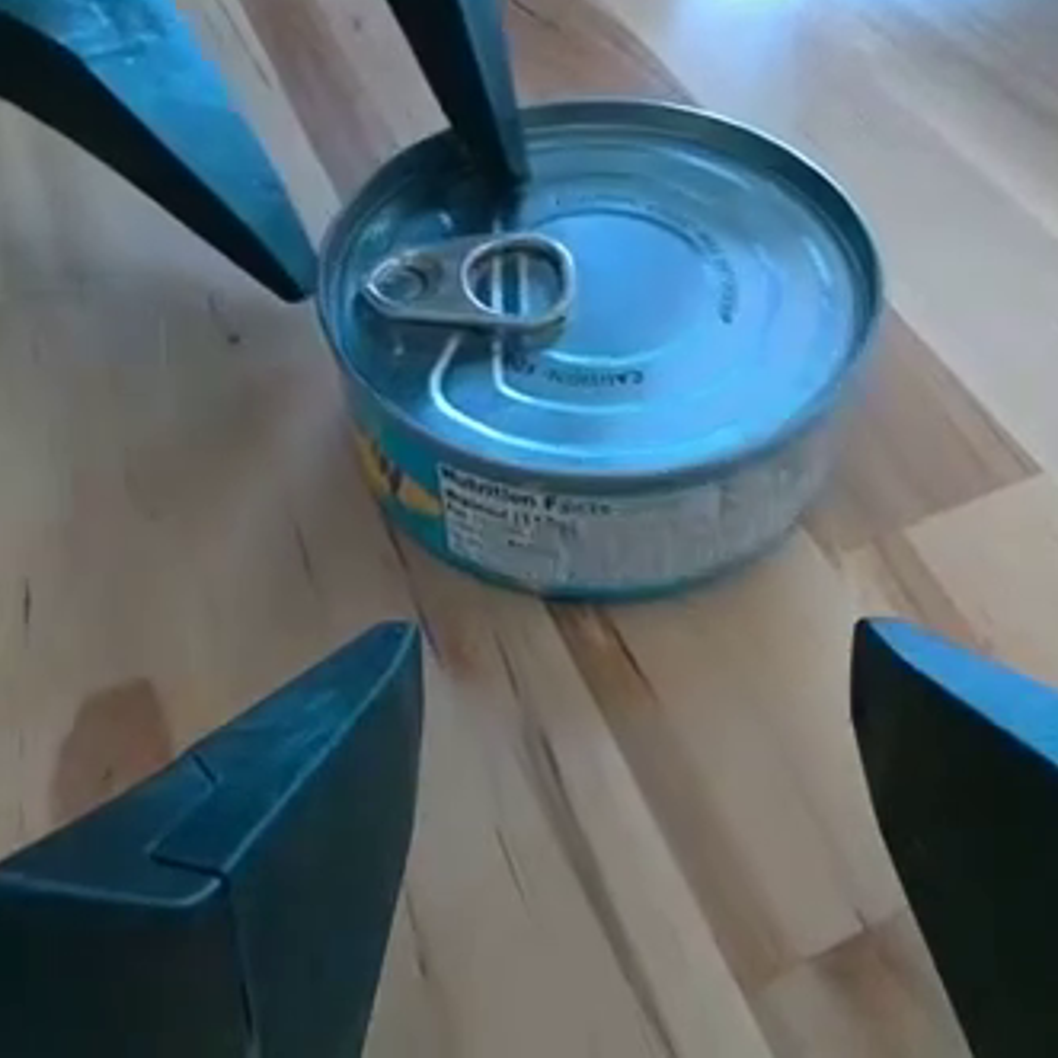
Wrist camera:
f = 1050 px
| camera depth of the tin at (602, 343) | 155 mm |
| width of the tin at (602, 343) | 82 mm |
